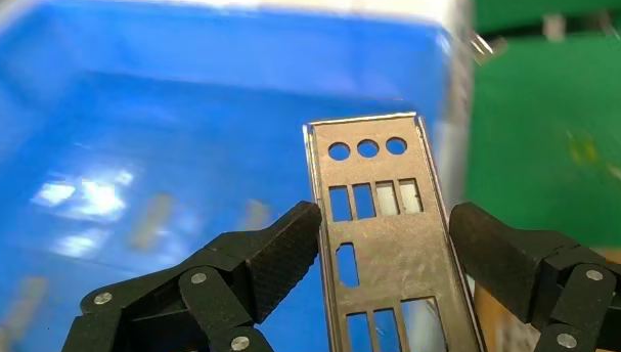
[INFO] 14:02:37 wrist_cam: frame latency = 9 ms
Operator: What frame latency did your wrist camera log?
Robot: The logged frame latency was 9 ms.
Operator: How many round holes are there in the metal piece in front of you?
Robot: Three round holes.
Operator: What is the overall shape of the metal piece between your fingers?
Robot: It is a long, flat rectangle.
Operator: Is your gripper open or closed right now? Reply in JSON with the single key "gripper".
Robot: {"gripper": "open"}
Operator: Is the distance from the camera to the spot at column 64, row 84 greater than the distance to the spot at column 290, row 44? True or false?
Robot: true
